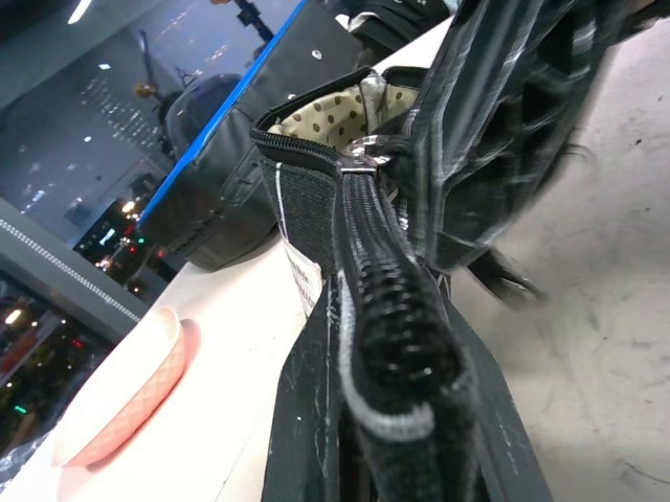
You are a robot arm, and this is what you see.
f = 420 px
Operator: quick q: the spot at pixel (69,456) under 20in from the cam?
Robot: Yes
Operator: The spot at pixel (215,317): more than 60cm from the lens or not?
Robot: No
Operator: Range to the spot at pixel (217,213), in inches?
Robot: 16.2in
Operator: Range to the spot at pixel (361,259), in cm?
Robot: 6.3cm
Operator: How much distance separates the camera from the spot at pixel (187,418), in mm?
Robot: 300mm
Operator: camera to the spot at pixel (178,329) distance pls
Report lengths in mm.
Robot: 358mm
